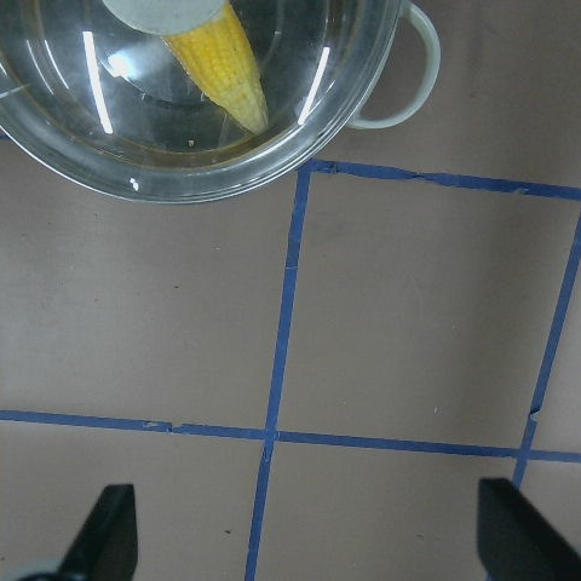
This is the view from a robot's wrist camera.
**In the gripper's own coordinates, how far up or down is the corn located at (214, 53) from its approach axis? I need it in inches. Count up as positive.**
7.2

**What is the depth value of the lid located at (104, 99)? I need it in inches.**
15.4

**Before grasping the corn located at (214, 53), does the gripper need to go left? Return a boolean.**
true

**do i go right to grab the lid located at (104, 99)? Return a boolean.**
false

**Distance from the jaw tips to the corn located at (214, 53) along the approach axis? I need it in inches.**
7.6

